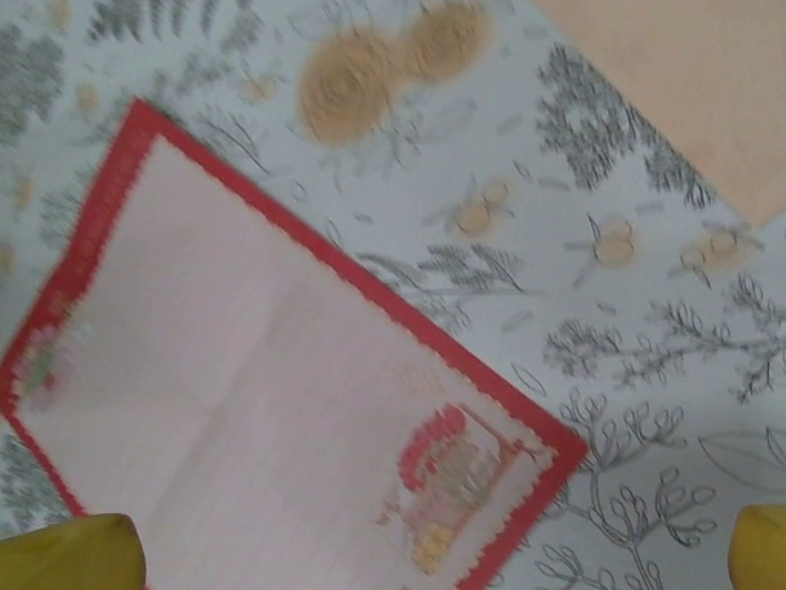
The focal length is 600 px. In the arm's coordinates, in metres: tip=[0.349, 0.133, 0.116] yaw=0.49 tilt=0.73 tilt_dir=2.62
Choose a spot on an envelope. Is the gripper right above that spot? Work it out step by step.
Envelope: at (733, 53)
Going straight down, the gripper lands at: (574, 476)
Offset right in the image ~ 0.055 m
Offset up in the image ~ 0.122 m
Image right, in the arm's axes = (cos(yaw), sin(yaw)) = (cos(0.49), sin(0.49)) = (0.882, 0.471)
Image up, in the arm's axes = (-sin(yaw), cos(yaw)) = (-0.471, 0.882)
Move = offset right * image right + offset up * image up = 0.055 * (0.882, 0.471) + 0.122 * (-0.471, 0.882) = (-0.009, 0.134) m
Target = tip + move = (0.349, 0.133) + (-0.009, 0.134) = (0.340, 0.267) m
Distance to move = sqrt((-0.009)**2 + 0.134**2) = 0.134 m
Lined up (within 0.02 m)? 0.134 >= 0.02, so no
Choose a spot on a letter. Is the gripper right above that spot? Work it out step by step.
Letter: at (274, 454)
Going straight down, the gripper lands at: (574, 476)
Offset right in the image ~ -0.113 m
Offset up in the image ~ 0.006 m
Image right, in the arm's axes = (cos(yaw), sin(yaw)) = (cos(0.49), sin(0.49)) = (0.882, 0.471)
Image up, in the arm's axes = (-sin(yaw), cos(yaw)) = (-0.471, 0.882)
Move = offset right * image right + offset up * image up = -0.113 * (0.882, 0.471) + 0.006 * (-0.471, 0.882) = (-0.102, -0.048) m
Target = tip + move = (0.349, 0.133) + (-0.102, -0.048) = (0.247, 0.085) m
Distance to move = sqrt((-0.102)**2 + (-0.048)**2) = 0.113 m
Lined up (within 0.02 m)? 0.113 >= 0.02, so no
